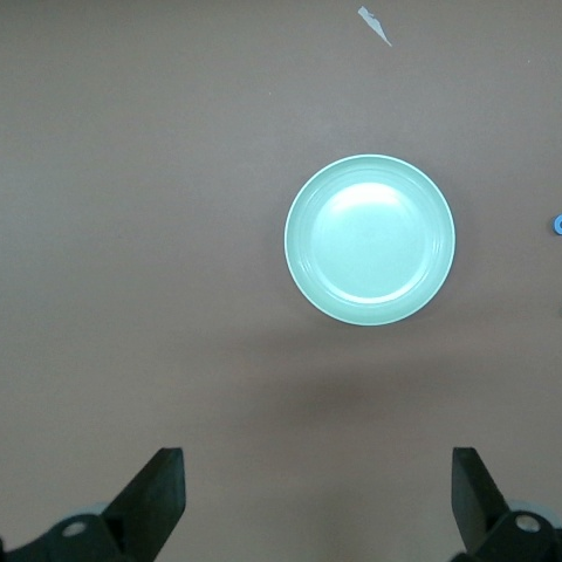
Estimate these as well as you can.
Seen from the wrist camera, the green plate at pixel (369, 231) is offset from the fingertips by 0.035 metres right.
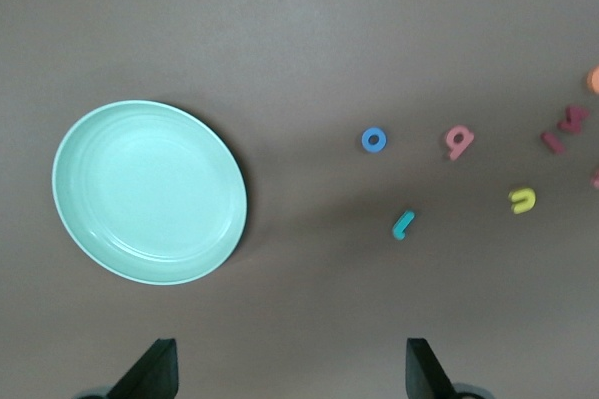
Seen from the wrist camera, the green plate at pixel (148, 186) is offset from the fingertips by 0.170 metres left.
